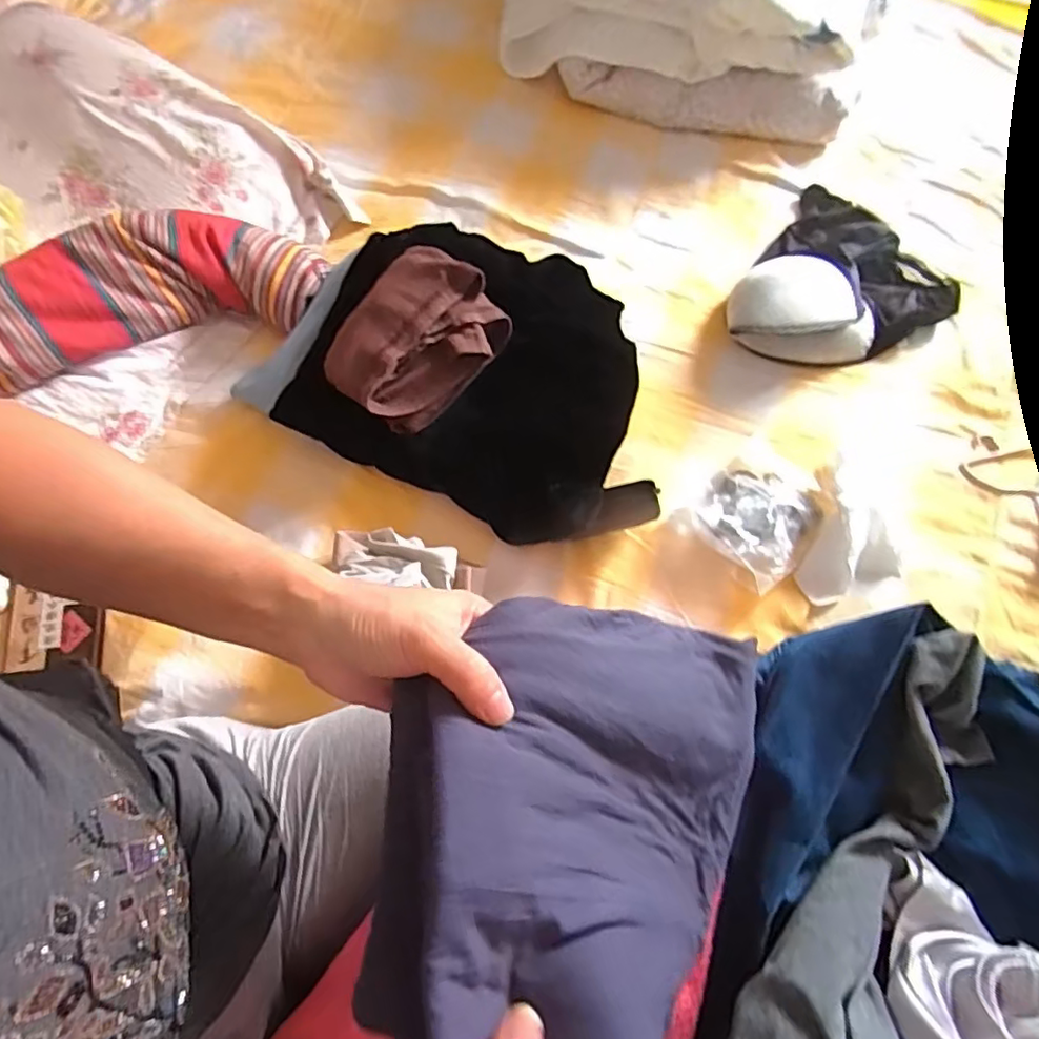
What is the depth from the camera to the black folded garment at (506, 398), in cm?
59.5
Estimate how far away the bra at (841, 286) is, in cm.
68.4
